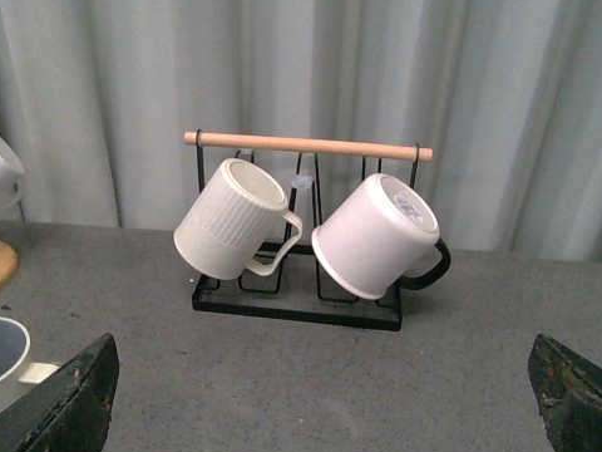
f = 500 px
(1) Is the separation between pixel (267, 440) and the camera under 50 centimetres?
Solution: yes
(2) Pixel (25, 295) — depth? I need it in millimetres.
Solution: Around 551 millimetres.
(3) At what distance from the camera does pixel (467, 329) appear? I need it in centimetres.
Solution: About 53.9 centimetres from the camera.
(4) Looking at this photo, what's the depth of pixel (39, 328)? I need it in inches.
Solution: Pixel (39, 328) sits about 19.9 inches away.
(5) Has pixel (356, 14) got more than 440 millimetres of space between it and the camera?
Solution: yes
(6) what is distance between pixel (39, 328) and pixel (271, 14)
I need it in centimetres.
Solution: Roughly 42.6 centimetres in a straight line.
